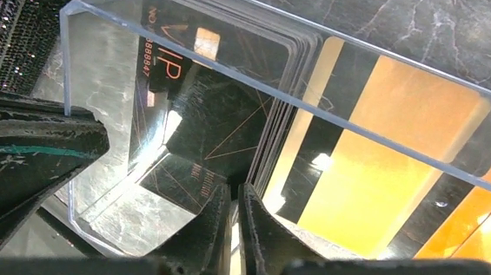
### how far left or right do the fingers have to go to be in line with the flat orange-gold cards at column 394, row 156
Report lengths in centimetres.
6.0 to the right

